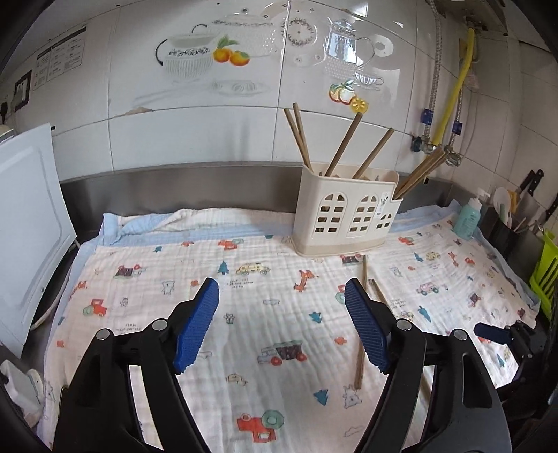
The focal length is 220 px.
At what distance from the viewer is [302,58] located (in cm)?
30.8

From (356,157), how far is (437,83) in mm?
313

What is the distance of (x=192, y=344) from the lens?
73 millimetres

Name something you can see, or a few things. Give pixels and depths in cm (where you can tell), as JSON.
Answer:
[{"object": "green basket", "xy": [546, 268]}, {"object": "white board", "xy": [28, 223]}, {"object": "holder", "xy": [345, 216], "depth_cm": 32.4}]

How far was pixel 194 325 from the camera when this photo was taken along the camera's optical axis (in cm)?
7.9

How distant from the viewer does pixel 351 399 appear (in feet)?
0.526

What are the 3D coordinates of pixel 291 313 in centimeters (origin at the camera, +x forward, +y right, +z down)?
(25.7, 1.3, 11.1)

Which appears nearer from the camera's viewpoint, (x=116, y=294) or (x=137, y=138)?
(x=116, y=294)

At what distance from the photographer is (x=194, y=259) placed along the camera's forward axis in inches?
12.38

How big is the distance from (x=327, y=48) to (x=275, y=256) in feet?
1.335

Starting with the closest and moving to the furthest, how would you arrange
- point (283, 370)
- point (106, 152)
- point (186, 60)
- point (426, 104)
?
point (283, 370) → point (186, 60) → point (106, 152) → point (426, 104)

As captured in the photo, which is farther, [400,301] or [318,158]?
[318,158]

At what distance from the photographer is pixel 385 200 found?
32.7 centimetres

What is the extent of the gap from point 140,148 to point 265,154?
24.8 cm

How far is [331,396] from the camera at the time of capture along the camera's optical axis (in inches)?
6.52

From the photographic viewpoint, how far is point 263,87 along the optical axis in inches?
12.87

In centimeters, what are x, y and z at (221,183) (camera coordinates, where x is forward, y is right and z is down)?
(38.2, -11.0, -7.8)

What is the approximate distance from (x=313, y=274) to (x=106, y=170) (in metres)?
0.441
